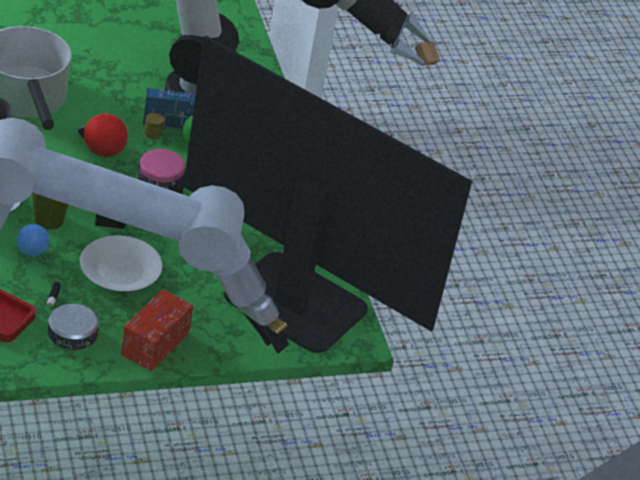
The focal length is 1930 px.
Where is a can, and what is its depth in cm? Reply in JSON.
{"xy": [73, 327], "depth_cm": 324.5}
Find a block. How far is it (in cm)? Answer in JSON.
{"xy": [427, 53], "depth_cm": 355.2}
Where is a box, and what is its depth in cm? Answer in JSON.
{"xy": [170, 106], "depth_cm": 370.8}
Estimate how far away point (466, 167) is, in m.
5.22
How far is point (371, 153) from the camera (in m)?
3.13
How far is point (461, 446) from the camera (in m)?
4.44
